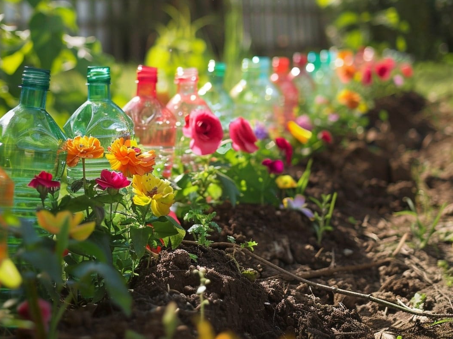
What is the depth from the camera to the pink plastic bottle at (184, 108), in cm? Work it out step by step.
Edges: (198, 72), (175, 153)
Actual size across the view ~ 33.5 cm
Size in the image = sqrt((198 - 175)**2 + (153 - 72)**2) = 84 px
Focal length ~ 570 px
Depth = focal length * actual size / size in the image = 570 * 33.5 / 84 = 227.3 cm
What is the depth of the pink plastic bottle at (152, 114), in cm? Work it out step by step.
Edges: (136, 80), (171, 175)
Actual size across the view ~ 35.7 cm
Size in the image = sqrt((171 - 136)**2 + (175 - 80)**2) = 101 px
Depth = focal length * actual size / size in the image = 570 * 35.7 / 101 = 201.5 cm
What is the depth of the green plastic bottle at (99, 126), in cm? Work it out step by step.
Edges: (89, 66), (98, 177)
Actual size across the view ~ 32.7 cm
Size in the image = sqrt((98 - 89)**2 + (177 - 66)**2) = 111 px
Depth = focal length * actual size / size in the image = 570 * 32.7 / 111 = 167.9 cm
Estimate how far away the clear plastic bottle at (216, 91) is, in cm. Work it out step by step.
Edges: (210, 60), (225, 132)
Actual size across the view ~ 34.4 cm
Size in the image = sqrt((225 - 210)**2 + (132 - 60)**2) = 74 px
Depth = focal length * actual size / size in the image = 570 * 34.4 / 74 = 265.0 cm
